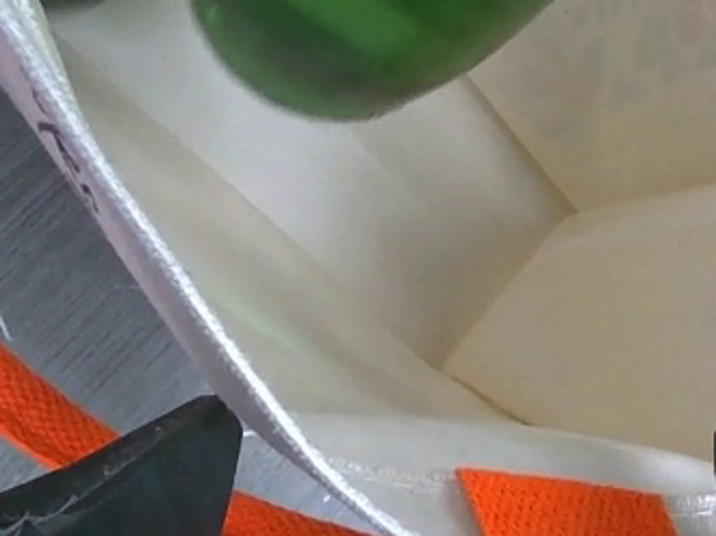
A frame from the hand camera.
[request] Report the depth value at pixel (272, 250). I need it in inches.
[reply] 13.3
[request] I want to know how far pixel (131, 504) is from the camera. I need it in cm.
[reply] 10.9
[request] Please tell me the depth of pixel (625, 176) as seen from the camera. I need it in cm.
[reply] 33.1
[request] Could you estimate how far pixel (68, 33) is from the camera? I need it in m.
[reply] 0.318
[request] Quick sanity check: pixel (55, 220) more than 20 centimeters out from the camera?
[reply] yes
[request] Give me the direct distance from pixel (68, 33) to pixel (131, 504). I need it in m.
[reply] 0.247
